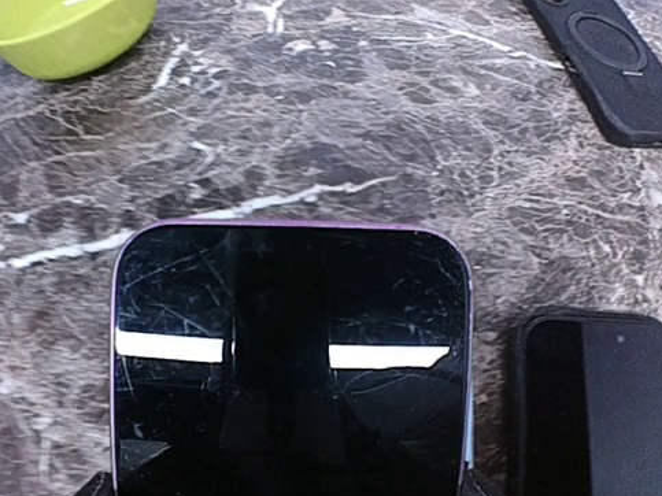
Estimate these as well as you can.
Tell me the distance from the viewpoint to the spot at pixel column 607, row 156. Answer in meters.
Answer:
0.208
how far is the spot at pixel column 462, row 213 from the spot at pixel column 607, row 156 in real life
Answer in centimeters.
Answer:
9.3
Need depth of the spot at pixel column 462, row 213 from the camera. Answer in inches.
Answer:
7.5
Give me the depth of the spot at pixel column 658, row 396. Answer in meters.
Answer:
0.143
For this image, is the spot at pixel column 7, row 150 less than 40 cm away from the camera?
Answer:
yes
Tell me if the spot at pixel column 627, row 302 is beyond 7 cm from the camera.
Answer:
yes
